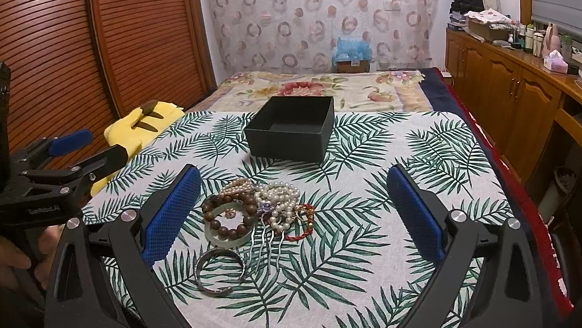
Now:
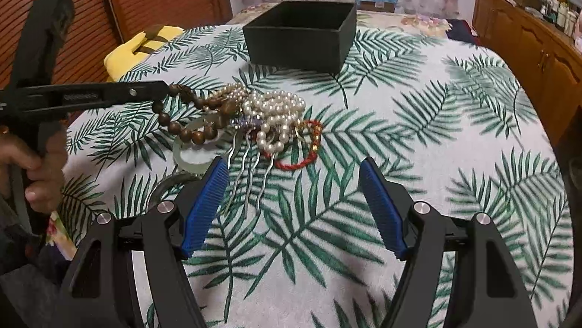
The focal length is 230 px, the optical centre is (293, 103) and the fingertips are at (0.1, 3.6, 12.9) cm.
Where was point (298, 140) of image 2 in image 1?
[298, 219]
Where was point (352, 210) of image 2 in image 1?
[339, 261]
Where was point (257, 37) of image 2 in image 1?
[256, 137]
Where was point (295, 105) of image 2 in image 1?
[293, 193]
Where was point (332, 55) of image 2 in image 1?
[316, 151]
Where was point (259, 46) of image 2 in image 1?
[257, 143]
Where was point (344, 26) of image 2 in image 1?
[324, 126]
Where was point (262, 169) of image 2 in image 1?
[276, 241]
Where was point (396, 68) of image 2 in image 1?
[367, 150]
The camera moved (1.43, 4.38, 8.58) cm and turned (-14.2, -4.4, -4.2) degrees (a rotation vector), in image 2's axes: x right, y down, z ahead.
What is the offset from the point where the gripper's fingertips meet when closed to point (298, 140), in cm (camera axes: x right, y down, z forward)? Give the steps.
In image 1: (298, 219)
Lens distortion: too large to triangulate
Depth ≈ 19.8 cm
Right of the camera = (x - centre x) × depth / focal length = (298 - 293) × 19.8 / 230 = 0.4 cm
Down from the camera = (y - centre y) × depth / focal length = (140 - 103) × 19.8 / 230 = 3.2 cm
Offset = (right, down, depth) - fingertips = (0.4, 3.2, 19.8) - (0.1, 3.6, 12.9) = (0.3, -0.4, 6.9) cm
Between the fingers? no
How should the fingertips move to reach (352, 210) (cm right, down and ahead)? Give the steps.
In image 1: (339, 261)
Lens distortion: too large to triangulate
Depth ≈ 14.3 cm
Right of the camera ≈ 4.0 cm
Down from the camera ≈ 7.4 cm
Offset = (right, down, depth) - fingertips = (4.0, 7.4, 14.3) - (0.1, 3.6, 12.9) = (3.9, 3.8, 1.4) cm
Between the fingers? no
